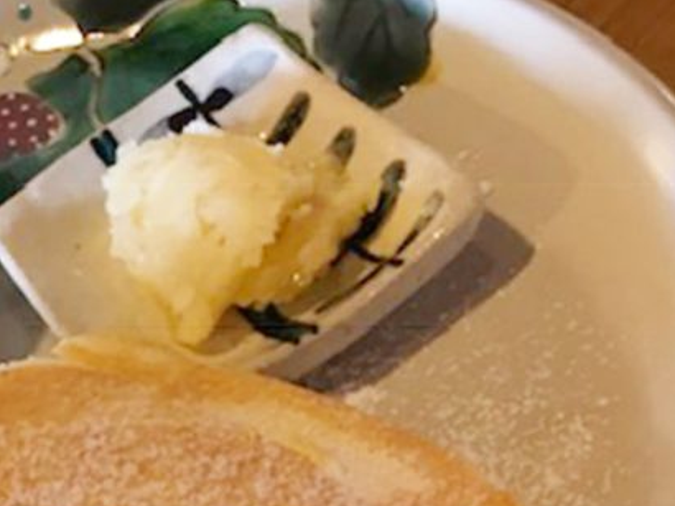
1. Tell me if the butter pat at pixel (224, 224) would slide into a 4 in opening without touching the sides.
Yep
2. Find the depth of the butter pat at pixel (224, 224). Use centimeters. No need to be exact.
I'd say 43 cm.
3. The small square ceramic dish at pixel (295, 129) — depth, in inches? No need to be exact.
I'd estimate 18 in.
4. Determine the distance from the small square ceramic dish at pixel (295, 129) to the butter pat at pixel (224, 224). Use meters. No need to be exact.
My estimate is 0.03 m.
